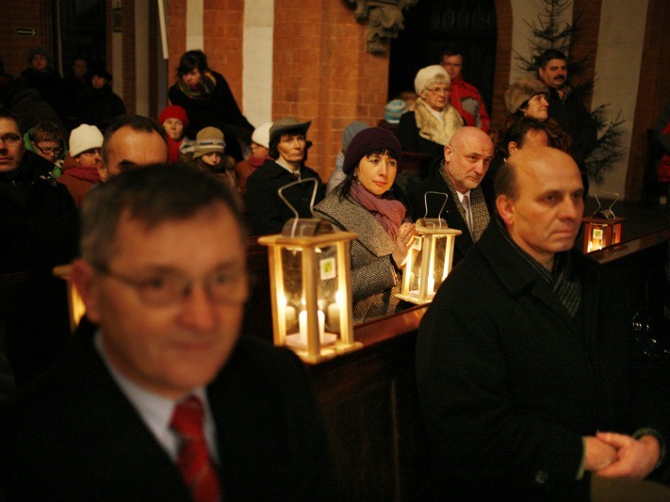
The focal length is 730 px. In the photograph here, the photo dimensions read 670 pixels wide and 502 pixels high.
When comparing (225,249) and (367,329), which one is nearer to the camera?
(225,249)

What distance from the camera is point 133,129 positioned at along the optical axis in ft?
9.91

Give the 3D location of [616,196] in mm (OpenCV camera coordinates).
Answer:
(1753, -340, 4552)

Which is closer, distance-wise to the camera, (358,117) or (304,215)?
(304,215)

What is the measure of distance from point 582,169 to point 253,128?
3.34 m

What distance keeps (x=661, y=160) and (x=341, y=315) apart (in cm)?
650

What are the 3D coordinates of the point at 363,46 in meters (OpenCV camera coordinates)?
(0.31, -2.25, 8.03)

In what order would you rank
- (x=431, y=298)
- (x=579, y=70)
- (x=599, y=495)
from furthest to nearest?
1. (x=579, y=70)
2. (x=431, y=298)
3. (x=599, y=495)

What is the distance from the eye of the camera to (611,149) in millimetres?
11880

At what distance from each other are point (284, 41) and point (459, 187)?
4.36m

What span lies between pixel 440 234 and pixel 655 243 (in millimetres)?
2399

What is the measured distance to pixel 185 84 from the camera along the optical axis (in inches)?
277

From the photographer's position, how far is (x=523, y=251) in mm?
2551

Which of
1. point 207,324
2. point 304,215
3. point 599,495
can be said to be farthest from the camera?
point 304,215

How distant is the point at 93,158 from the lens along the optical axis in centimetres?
528

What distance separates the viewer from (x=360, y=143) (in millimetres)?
3843

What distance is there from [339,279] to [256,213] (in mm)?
2464

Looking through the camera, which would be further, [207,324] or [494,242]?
[494,242]

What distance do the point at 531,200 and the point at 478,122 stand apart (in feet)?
17.8

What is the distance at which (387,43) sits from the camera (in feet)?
26.8

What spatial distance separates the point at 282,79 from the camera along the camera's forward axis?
26.4 feet

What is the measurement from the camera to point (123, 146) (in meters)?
2.98

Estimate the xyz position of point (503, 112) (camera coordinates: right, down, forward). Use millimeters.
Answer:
(2832, -2326, 12270)
